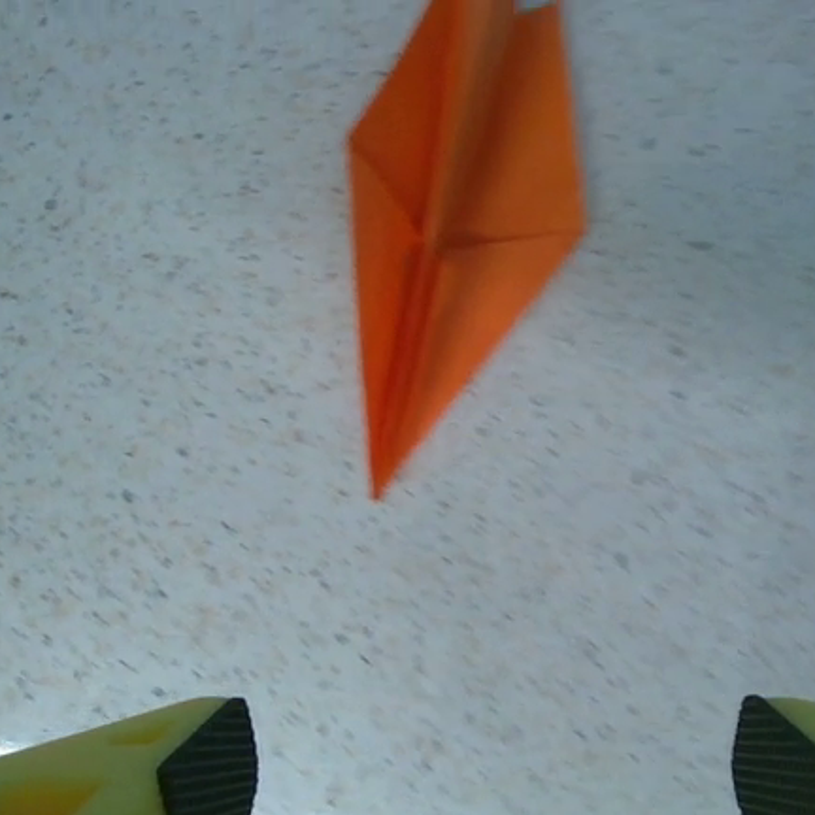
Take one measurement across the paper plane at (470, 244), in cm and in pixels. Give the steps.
Real span ≈ 8.9 cm
Opposite edges: (353, 252), (581, 238)
Apparent span = √((581 - 353)² + (252 - 238)²) = 228 px
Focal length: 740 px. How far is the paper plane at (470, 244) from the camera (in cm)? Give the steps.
Depth = focal length × real span / apparent span = 740 × 8.9 / 228 = 28.9 cm
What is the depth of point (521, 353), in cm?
28.9
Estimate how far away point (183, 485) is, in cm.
28.0
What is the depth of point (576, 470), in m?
0.287
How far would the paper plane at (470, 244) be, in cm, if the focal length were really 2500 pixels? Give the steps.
Depth = focal length × real span / apparent span = 2500 × 8.9 / 228 = 97.6 cm
